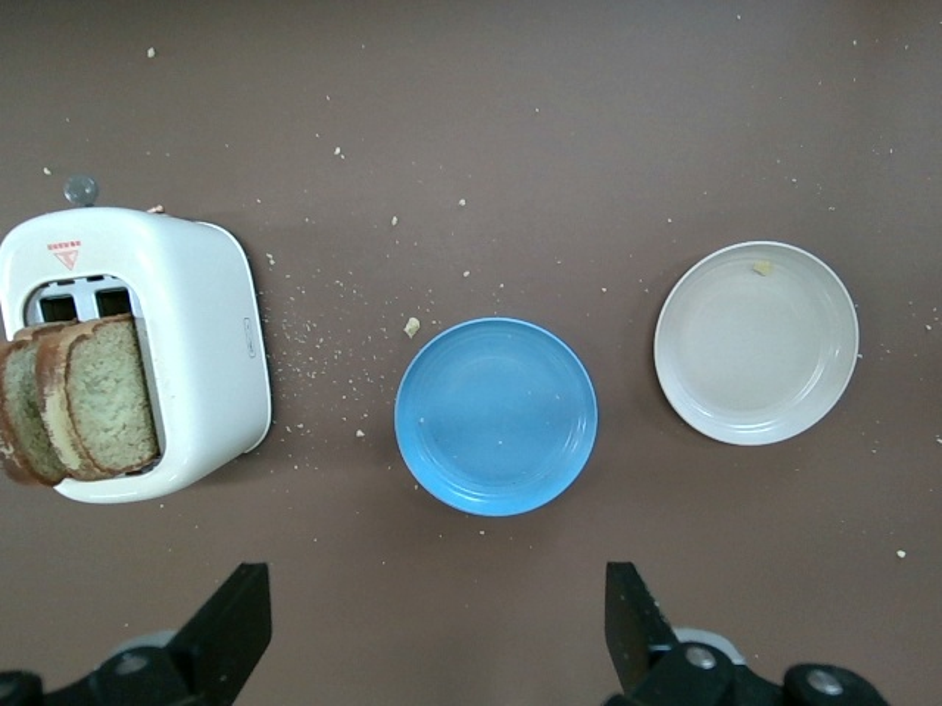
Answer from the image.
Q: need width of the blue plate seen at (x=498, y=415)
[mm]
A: 197 mm
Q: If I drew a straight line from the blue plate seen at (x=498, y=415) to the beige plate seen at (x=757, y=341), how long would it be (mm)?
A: 265 mm
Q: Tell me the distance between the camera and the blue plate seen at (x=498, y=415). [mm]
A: 573 mm
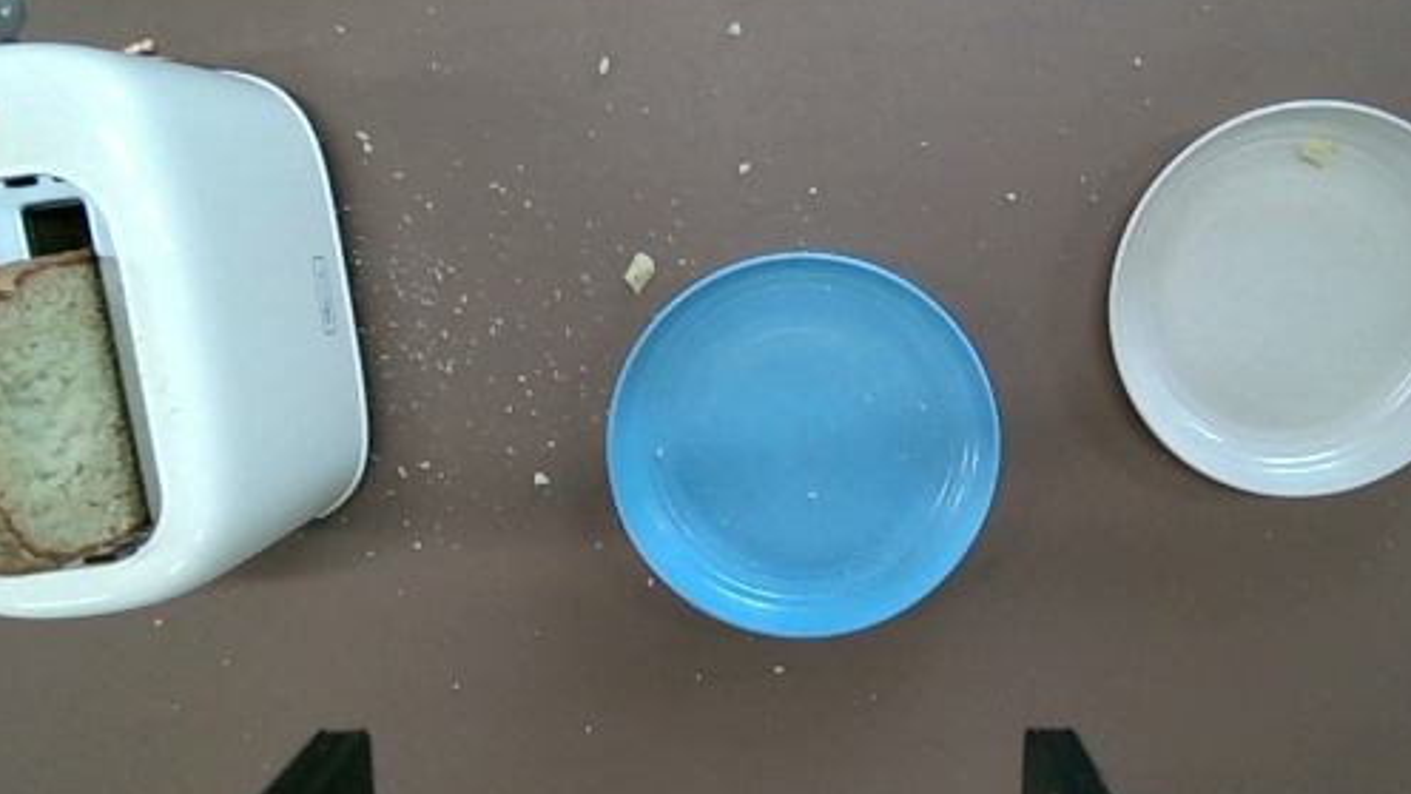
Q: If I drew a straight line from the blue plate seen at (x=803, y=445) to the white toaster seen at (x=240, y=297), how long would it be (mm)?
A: 274 mm
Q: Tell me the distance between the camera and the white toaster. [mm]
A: 451 mm
